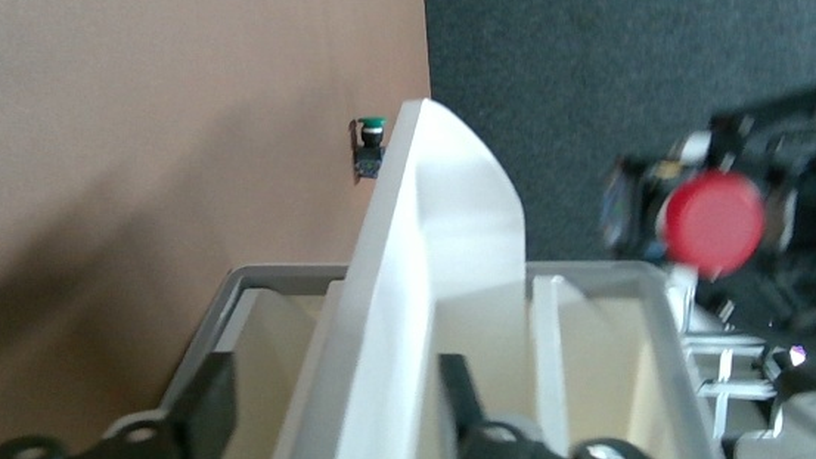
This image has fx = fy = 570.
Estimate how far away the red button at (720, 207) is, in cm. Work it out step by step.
Actual span ≈ 5.8 cm
Endpoints: (688, 266), (739, 175)
Span in the image = √((739 - 688)² + (266 - 175)²) = 104 px
Depth = focal length · actual span / span in the image = 570 · 5.8 / 104 = 31.8 cm
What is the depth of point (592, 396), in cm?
39.8
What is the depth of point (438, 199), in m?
0.305
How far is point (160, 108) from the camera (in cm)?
34.6
